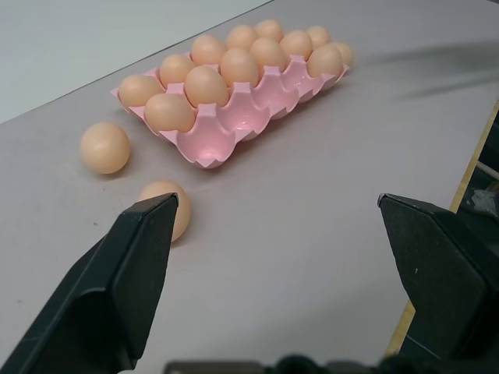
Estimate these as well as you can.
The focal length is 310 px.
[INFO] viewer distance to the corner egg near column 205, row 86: 27.6 centimetres.
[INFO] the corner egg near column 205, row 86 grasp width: 3.8 centimetres.
